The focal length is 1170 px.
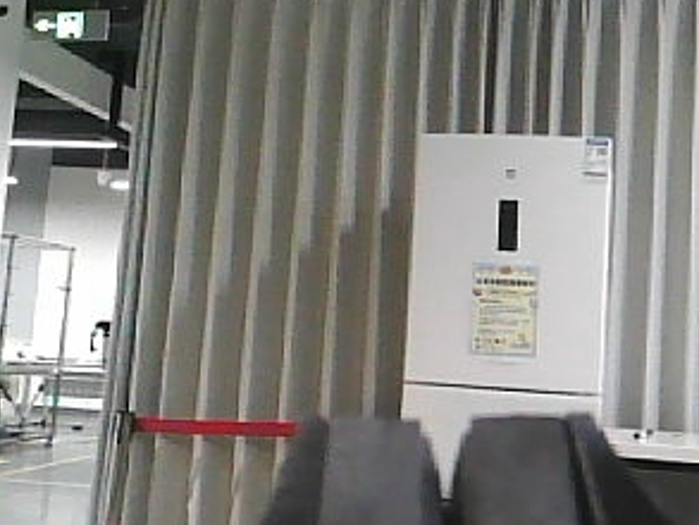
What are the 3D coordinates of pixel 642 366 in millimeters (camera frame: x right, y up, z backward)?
(1004, -355, -3996)

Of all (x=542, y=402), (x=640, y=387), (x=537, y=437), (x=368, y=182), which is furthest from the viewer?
(x=368, y=182)

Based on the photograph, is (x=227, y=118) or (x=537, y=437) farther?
(x=227, y=118)

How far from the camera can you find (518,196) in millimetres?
3460

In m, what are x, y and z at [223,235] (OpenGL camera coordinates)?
(-0.469, 0.104, -4.414)

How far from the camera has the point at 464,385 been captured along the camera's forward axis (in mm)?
3460

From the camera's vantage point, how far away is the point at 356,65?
14.397 feet

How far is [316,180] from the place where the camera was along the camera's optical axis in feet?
14.370

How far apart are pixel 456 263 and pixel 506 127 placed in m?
0.944

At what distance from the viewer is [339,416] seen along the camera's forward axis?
0.114 metres

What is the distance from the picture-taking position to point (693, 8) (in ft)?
13.609

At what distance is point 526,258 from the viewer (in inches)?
135.49

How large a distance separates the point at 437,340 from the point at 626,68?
136.0 cm

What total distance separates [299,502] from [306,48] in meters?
4.418

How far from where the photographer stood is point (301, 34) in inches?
175.09

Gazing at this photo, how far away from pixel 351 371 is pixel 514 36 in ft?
4.478

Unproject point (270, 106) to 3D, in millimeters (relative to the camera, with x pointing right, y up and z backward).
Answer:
(-297, 591, -4433)

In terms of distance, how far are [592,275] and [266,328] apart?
55.69 inches

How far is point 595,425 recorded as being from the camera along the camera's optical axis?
11.0 centimetres

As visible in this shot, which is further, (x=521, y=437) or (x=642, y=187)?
(x=642, y=187)

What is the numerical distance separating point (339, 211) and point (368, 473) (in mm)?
4251

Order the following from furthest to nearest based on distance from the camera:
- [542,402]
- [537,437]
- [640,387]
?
[640,387]
[542,402]
[537,437]

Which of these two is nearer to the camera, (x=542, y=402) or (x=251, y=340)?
(x=542, y=402)
